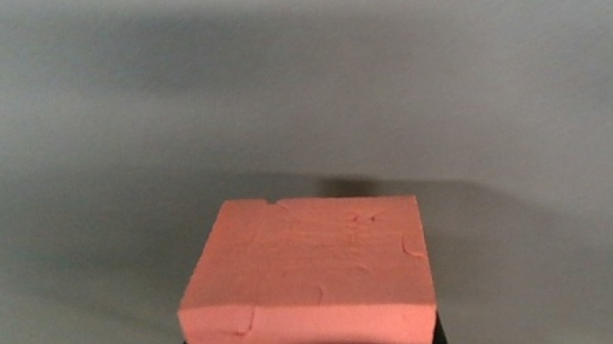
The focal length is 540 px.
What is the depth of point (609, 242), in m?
0.198
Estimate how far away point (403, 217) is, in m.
0.153
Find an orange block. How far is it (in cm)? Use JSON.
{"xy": [307, 307], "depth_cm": 12.3}
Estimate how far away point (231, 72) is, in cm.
20.2
